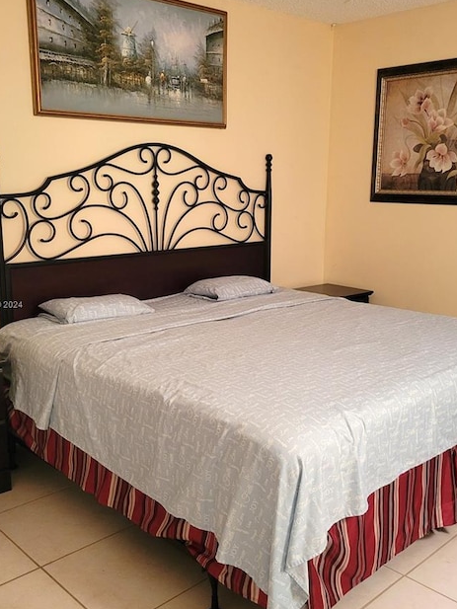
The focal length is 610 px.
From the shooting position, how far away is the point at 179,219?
362cm

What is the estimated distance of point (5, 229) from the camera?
115 inches

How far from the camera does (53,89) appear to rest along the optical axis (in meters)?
2.99

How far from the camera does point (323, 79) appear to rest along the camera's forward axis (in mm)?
4302

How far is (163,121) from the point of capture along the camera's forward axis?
345cm

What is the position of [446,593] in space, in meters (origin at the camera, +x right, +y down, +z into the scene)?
(0.71, 0.94, 2.01)

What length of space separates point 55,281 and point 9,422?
0.74 m

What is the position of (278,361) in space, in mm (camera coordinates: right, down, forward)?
(187, 214, 2290)

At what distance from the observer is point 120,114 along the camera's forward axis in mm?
3261

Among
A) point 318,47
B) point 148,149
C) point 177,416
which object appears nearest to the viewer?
point 177,416

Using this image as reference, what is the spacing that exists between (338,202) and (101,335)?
8.01 feet

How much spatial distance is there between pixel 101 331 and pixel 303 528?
1384mm

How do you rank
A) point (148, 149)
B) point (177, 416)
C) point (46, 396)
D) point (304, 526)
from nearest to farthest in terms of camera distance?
point (304, 526) → point (177, 416) → point (46, 396) → point (148, 149)

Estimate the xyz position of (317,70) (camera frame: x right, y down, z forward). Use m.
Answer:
(0.61, -1.62, 4.25)

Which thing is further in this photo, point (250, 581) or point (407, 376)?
point (407, 376)

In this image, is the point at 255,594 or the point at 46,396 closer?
the point at 255,594

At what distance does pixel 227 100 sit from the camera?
376 cm

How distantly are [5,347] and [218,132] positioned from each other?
6.10 ft

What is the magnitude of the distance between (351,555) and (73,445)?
1146mm

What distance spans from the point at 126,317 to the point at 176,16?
1732 mm

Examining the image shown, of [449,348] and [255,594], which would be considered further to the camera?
[449,348]

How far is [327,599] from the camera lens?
69.4 inches

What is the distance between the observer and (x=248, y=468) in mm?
1653
